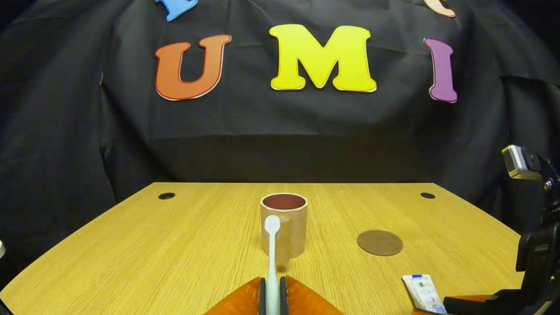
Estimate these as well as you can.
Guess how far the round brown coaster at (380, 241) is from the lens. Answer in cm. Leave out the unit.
34.5
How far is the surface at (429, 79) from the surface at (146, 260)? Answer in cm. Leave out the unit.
94.8
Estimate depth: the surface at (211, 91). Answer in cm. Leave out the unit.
65.5
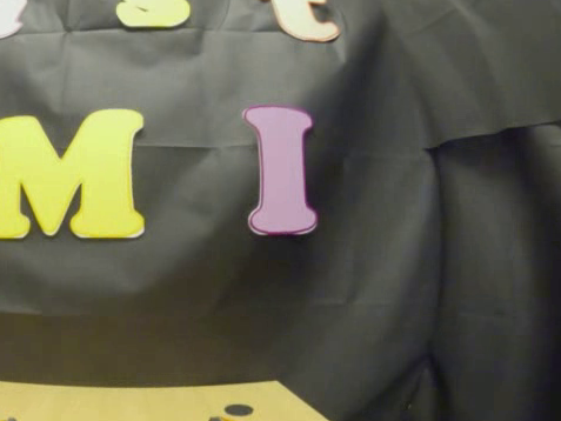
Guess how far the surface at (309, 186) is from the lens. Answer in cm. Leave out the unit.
82.3
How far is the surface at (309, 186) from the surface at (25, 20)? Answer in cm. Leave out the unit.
89.4
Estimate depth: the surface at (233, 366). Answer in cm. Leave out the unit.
75.6
